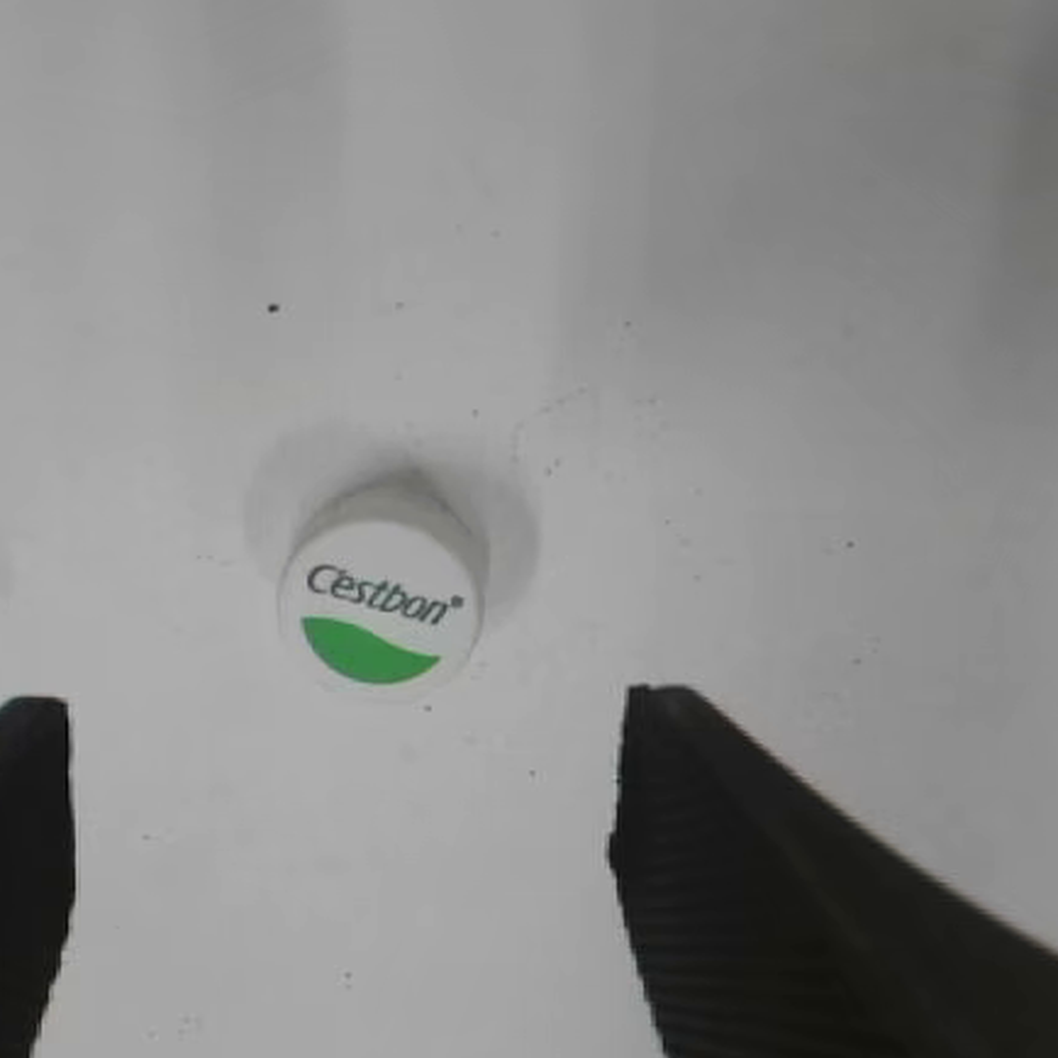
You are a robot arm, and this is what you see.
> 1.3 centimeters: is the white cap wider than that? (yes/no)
yes
